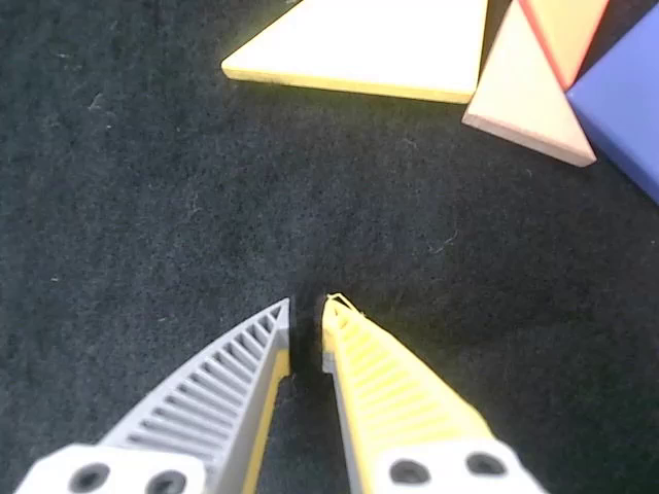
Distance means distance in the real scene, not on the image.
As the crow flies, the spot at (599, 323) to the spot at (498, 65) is 7.3 cm.
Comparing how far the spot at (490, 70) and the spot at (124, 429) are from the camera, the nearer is the spot at (124, 429).
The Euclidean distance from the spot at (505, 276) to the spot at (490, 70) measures 5.5 cm.
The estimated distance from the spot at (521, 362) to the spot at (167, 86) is 12.4 cm.
